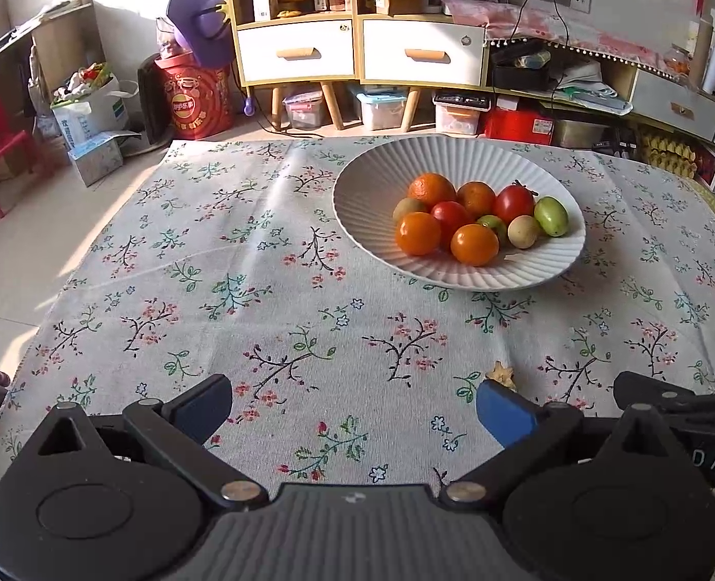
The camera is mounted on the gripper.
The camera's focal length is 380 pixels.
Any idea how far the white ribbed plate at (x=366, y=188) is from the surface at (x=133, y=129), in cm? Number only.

138.7

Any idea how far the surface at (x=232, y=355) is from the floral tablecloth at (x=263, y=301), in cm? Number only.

4.9

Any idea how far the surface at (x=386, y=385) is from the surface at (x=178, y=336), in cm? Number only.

15.1

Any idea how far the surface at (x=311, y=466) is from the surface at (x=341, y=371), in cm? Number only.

6.4

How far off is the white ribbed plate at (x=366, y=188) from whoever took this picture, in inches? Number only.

12.3

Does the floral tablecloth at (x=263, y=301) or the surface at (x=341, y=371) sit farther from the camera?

floral tablecloth at (x=263, y=301)

